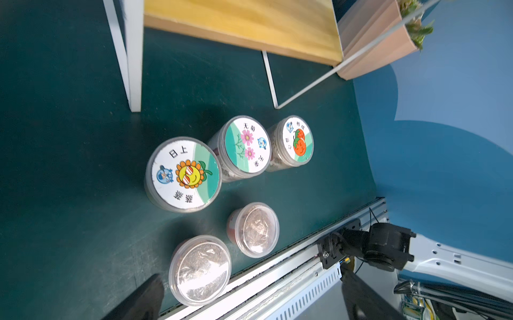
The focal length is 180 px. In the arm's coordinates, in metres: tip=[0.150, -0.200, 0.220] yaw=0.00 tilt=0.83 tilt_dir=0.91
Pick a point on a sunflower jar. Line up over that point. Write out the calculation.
Sunflower jar: at (183, 175)
Going straight down, the gripper lands at: (175, 227)
Error right in the image ≈ -0.010 m (measured in the arm's xy plane; from this camera angle, the point appears right of the landing spot)
Error up in the image ≈ 0.063 m
Image right, in the arm's axes = (cos(yaw), sin(yaw)) = (cos(0.00), sin(0.00)) = (1.000, 0.000)
Image up, in the arm's axes = (-sin(yaw), cos(yaw)) = (0.000, 1.000)
Move = error right × image right + error up × image up = -0.010 × (1.000, 0.000) + 0.063 × (0.000, 1.000) = (-0.010, 0.063) m
Target = tip + move = (0.150, -0.200) + (-0.010, 0.063) = (0.140, -0.137) m
Length of the move = √((-0.010)² + 0.063²) = 0.064 m
Lined up before the move (within 0.02 m)? 0.064 ≥ 0.02, so no
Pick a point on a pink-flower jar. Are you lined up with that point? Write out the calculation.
Pink-flower jar: at (246, 147)
Going straight down, the gripper lands at: (175, 227)
Error right in the image ≈ 0.072 m
Error up in the image ≈ 0.105 m
Image right, in the arm's axes = (cos(yaw), sin(yaw)) = (cos(0.00), sin(0.00)) = (1.000, 0.000)
Image up, in the arm's axes = (-sin(yaw), cos(yaw)) = (0.000, 1.000)
Move = error right × image right + error up × image up = 0.072 × (1.000, 0.000) + 0.105 × (0.000, 1.000) = (0.072, 0.105) m
Target = tip + move = (0.150, -0.200) + (0.072, 0.105) = (0.222, -0.095) m
Length of the move = √(0.072² + 0.105²) = 0.127 m
Lined up (within 0.02 m)? 0.127 ≥ 0.02, so no
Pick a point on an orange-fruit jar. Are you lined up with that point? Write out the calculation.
Orange-fruit jar: at (295, 143)
Going straight down, the gripper lands at: (175, 227)
Error right in the image ≈ 0.173 m
Error up in the image ≈ 0.127 m
Image right, in the arm's axes = (cos(yaw), sin(yaw)) = (cos(0.00), sin(0.00)) = (1.000, 0.000)
Image up, in the arm's axes = (-sin(yaw), cos(yaw)) = (0.000, 1.000)
Move = error right × image right + error up × image up = 0.173 × (1.000, 0.000) + 0.127 × (0.000, 1.000) = (0.173, 0.127) m
Target = tip + move = (0.150, -0.200) + (0.173, 0.127) = (0.323, -0.073) m
Length of the move = √(0.173² + 0.127²) = 0.215 m
Lined up (within 0.02 m)? 0.215 ≥ 0.02, so no
